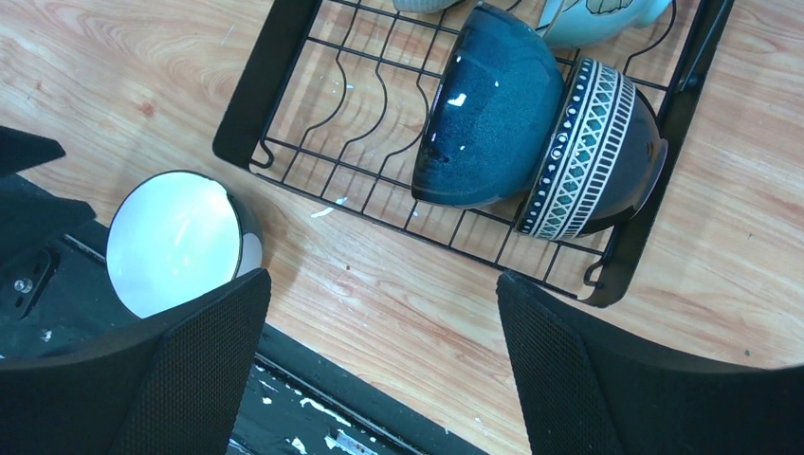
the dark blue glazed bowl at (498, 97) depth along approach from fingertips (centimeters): 9.3
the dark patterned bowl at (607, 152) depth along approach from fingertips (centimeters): 7.6
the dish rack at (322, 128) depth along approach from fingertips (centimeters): 20.9
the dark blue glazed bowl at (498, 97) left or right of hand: right
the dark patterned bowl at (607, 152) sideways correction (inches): right 4.3
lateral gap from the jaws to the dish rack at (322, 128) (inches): left 2.4
